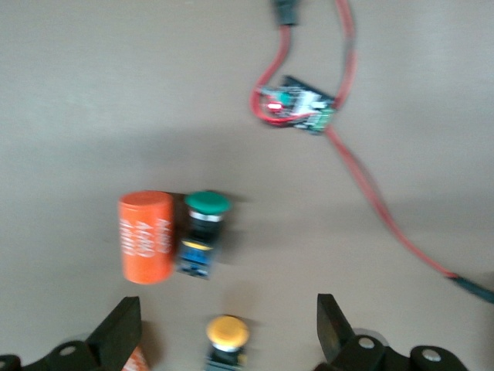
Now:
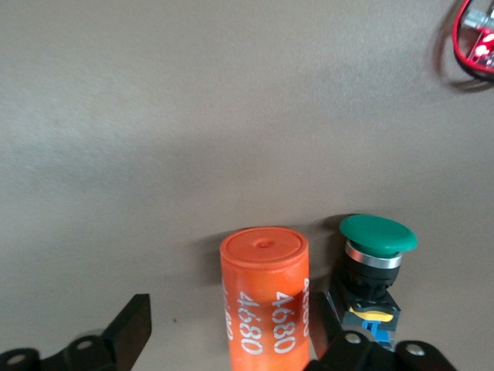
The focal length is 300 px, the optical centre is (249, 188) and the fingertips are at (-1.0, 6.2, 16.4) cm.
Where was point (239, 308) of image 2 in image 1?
[124, 229]
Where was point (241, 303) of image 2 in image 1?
[125, 226]
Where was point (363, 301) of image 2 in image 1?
[192, 238]
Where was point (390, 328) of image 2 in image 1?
[207, 256]
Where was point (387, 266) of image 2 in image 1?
[207, 219]
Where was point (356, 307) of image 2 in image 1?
[187, 240]
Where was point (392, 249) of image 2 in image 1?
[210, 210]
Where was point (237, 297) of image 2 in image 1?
[123, 223]
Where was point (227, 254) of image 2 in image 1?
[123, 200]
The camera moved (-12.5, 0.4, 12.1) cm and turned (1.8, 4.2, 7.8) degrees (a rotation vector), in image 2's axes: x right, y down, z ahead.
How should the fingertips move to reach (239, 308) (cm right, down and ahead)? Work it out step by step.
In image 1: (124, 229)
Lens distortion: small
Without the rotation = (124, 229) rotated by (-1.8, -4.2, -7.8) degrees = (104, 259)
Shift in x = 104 - 239 = -135 px
Pixels from centre = 104 - 249 = -145 px
Depth = (focal length * move right - pixels from centre * move ahead) / shift = (300 * (-12.5) - (-145) * 12.1) / (-135) = (-3750 - (-1754.5)) / (-135) = -1995.5 / (-135) = 14.8 cm
Right of the camera = (x - centre x) * depth / focal length = (239 - 249) * 14.8 / 300 = -0.5 cm
Down from the camera = (y - centre y) * depth / focal length = (308 - 188) * 14.8 / 300 = 5.9 cm
From the fingertips = (right, down, depth) - fingertips = (-0.5, 5.9, 14.8) - (-1.0, 6.2, 16.4) = (0.5, -0.3, -1.6) cm
Between the fingers? yes
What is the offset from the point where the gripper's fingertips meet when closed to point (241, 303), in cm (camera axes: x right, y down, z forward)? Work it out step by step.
In image 1: (125, 226)
Lens distortion: small
Without the rotation = (125, 226) rotated by (-1.8, -4.2, -7.8) degrees = (105, 256)
Shift in x = 105 - 241 = -136 px
Pixels from centre = 105 - 249 = -144 px
Depth = (focal length * move right - pixels from centre * move ahead) / shift = (300 * (-12.5) - (-144) * 12.1) / (-136) = (-3750 - (-1742.4)) / (-136) = -2007.6 / (-136) = 14.8 cm
Right of the camera = (x - centre x) * depth / focal length = (241 - 249) * 14.8 / 300 = -0.4 cm
Down from the camera = (y - centre y) * depth / focal length = (303 - 188) * 14.8 / 300 = 5.7 cm
From the fingertips = (right, down, depth) - fingertips = (-0.4, 5.7, 14.8) - (-1.0, 6.2, 16.4) = (0.6, -0.5, -1.6) cm
Between the fingers? yes
